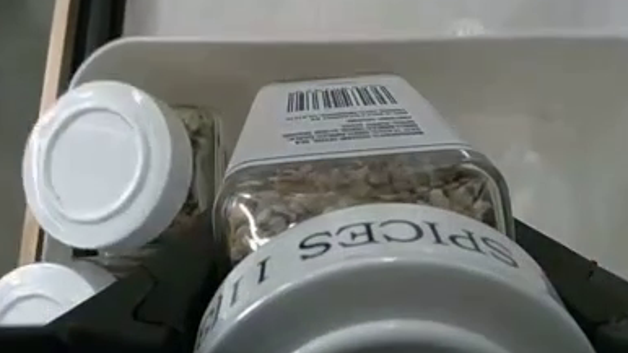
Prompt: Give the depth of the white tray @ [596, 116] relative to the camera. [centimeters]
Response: Looks like 20 cm.

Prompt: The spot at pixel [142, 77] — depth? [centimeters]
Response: I'd say 18 cm.

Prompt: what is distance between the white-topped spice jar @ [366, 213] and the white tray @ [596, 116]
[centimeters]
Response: Around 17 cm.

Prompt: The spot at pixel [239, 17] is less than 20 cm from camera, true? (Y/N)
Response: N.

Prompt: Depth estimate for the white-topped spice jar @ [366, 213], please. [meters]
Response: I'd say 0.06 m.

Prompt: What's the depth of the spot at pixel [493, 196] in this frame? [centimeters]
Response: It's roughly 8 cm from the lens.

